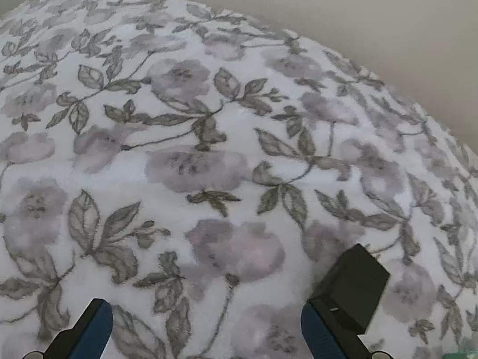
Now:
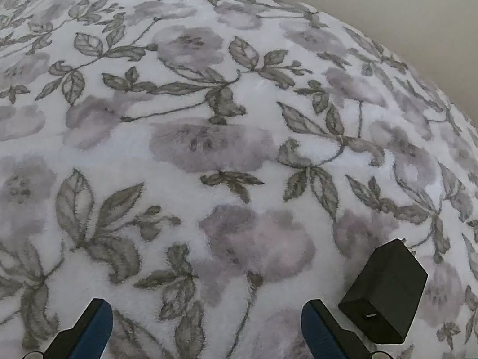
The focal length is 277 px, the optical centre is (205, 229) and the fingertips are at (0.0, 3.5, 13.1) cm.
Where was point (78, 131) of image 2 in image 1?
[85, 157]
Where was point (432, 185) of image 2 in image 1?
[401, 194]
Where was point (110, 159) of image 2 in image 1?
[112, 182]
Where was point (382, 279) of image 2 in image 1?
[341, 278]
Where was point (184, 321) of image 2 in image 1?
[174, 314]
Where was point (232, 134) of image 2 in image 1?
[214, 159]
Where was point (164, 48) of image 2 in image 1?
[157, 81]
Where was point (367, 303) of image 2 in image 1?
[329, 298]
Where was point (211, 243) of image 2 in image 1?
[195, 250]
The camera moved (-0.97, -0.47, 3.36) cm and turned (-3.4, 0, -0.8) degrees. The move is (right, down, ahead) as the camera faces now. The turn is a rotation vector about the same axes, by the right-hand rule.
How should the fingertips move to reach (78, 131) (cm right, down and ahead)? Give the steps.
In image 1: (85, 157)
Lens distortion: too large to triangulate
Depth by eye ~ 16.4 cm
Right of the camera ~ -8.5 cm
Down from the camera ~ -6.6 cm
Offset = (right, down, depth) - fingertips = (-8.5, -6.6, 16.4) - (0.0, 3.5, 13.1) = (-8.5, -10.1, 3.3) cm
If I closed now, would that point be between the fingertips? no
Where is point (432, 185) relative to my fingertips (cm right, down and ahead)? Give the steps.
In image 1: (401, 194)
Lens distortion: too large to triangulate
Depth by eye ~ 17.4 cm
Right of the camera ~ 19.4 cm
Down from the camera ~ -3.7 cm
Offset = (right, down, depth) - fingertips = (19.4, -3.7, 17.4) - (0.0, 3.5, 13.1) = (19.4, -7.2, 4.3) cm
If I closed now, would that point be between the fingertips? no
